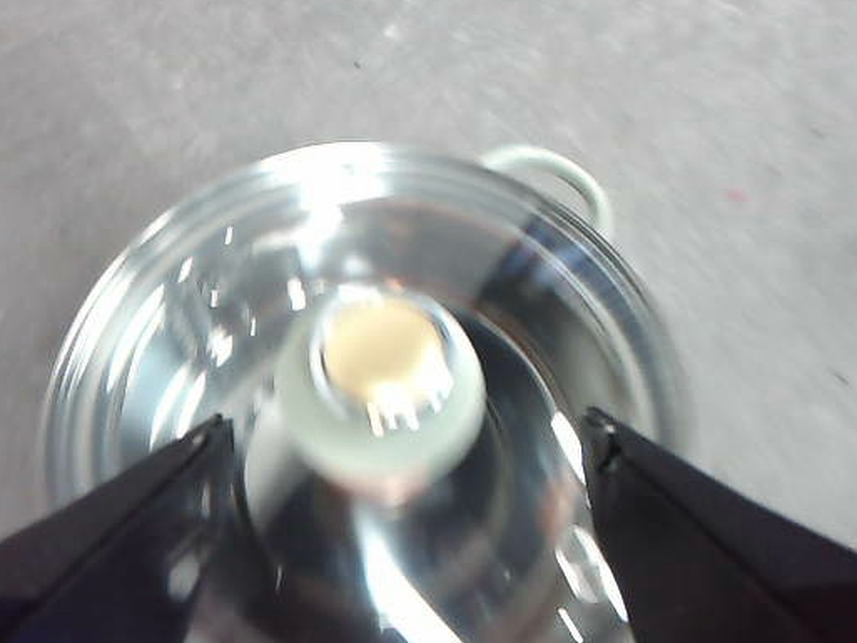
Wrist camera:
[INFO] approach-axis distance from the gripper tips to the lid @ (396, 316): 10.9 centimeters
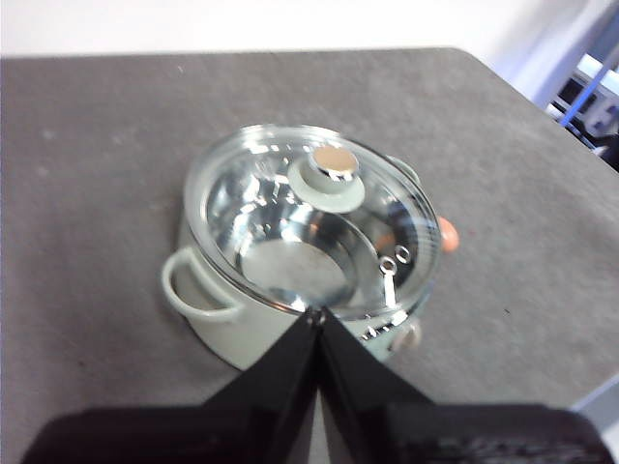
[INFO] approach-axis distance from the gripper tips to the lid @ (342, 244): 36.6 centimeters
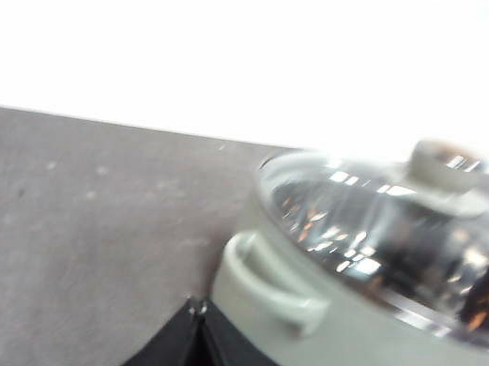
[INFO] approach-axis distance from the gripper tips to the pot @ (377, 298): 7.4 centimeters
